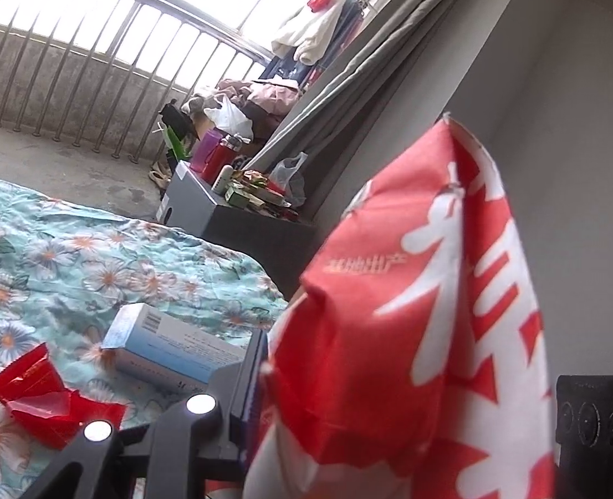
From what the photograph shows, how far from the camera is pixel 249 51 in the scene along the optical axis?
2.076m

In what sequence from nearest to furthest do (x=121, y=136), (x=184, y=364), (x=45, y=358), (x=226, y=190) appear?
(x=45, y=358) → (x=184, y=364) → (x=226, y=190) → (x=121, y=136)

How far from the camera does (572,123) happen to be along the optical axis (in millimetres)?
1399

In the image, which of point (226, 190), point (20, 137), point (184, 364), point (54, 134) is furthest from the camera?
point (54, 134)

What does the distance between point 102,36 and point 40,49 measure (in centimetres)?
40.3

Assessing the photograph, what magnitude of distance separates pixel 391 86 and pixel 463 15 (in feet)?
1.898

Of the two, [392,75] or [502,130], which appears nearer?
[392,75]

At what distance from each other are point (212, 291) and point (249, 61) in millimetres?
2190

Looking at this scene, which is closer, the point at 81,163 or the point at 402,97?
the point at 402,97

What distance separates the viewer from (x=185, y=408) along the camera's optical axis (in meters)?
0.076

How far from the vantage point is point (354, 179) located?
1587 mm

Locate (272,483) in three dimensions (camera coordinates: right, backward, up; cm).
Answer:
(-0.7, -6.3, -5.2)

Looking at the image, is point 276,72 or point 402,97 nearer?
point 402,97

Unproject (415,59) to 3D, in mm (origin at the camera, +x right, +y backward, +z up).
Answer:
(534, -1432, 930)

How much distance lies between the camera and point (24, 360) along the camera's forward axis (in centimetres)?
19.4

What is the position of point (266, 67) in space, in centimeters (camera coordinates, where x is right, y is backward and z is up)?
(-27.2, -217.5, 128.3)

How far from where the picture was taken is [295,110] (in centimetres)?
149.4

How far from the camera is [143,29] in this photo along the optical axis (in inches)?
64.22

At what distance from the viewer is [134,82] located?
181.1 centimetres

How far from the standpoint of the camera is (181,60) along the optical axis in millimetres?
1899

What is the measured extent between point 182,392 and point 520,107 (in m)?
2.143

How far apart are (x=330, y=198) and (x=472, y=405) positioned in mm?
1625

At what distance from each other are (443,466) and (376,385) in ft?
0.085
